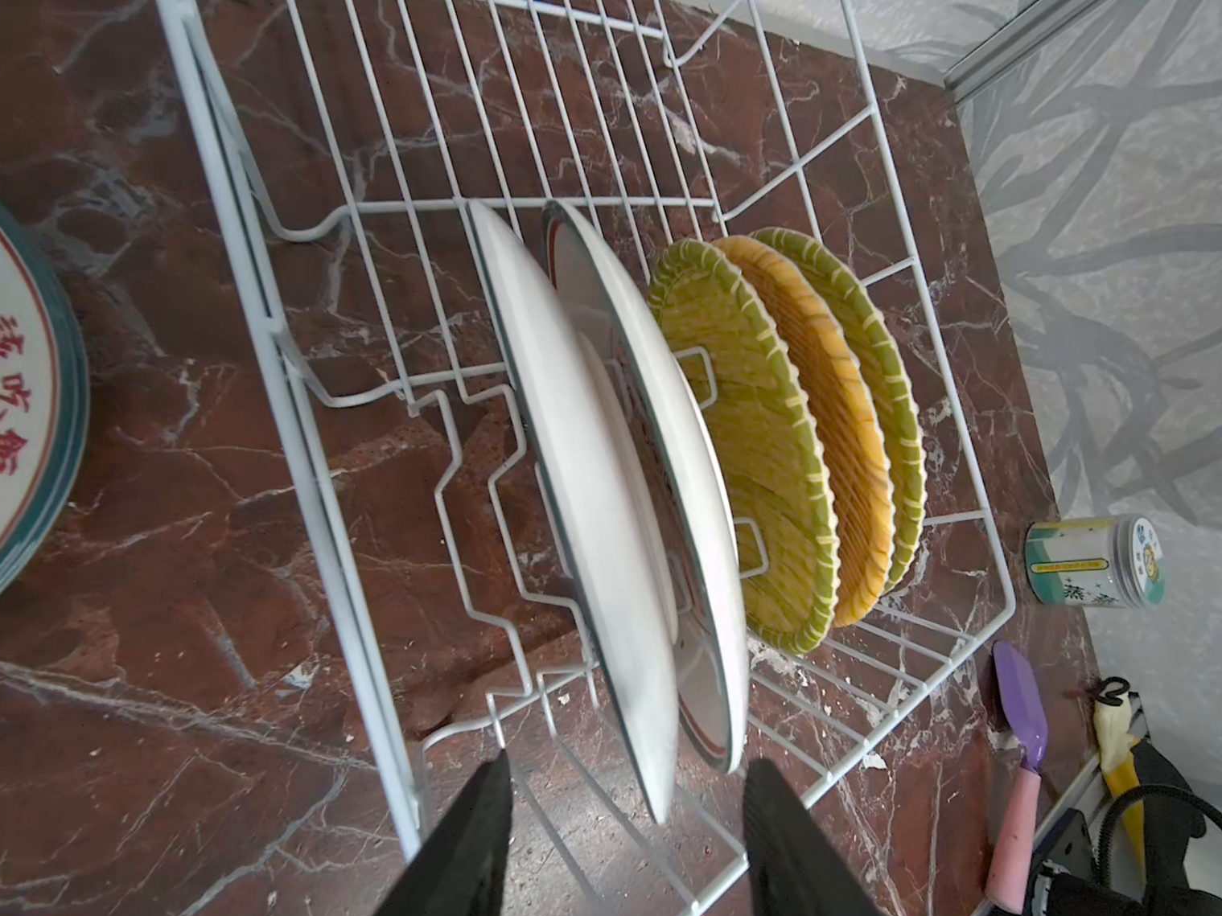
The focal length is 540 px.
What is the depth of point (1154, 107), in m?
0.56
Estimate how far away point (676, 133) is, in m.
0.39
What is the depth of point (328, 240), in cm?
26.0
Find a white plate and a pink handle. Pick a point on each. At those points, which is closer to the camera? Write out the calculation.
White plate: at (681, 504), depth: about 11.9 cm
Pink handle: at (1014, 846), depth: about 44.4 cm
Compare the depths: 11.9 < 44.4
Closer to the camera: white plate
